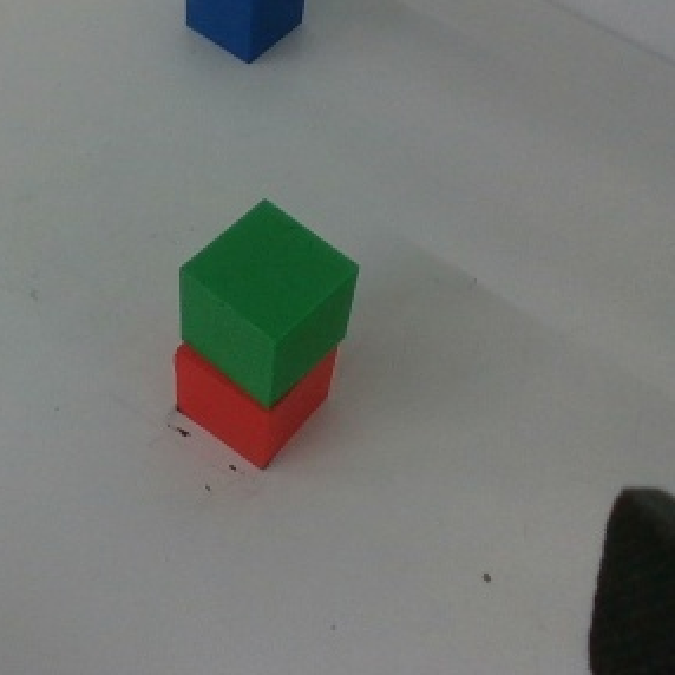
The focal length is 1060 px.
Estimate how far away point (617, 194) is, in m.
0.585
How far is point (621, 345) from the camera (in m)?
0.523
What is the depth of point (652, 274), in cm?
55.2
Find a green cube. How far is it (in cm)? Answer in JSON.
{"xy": [267, 284], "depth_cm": 39.7}
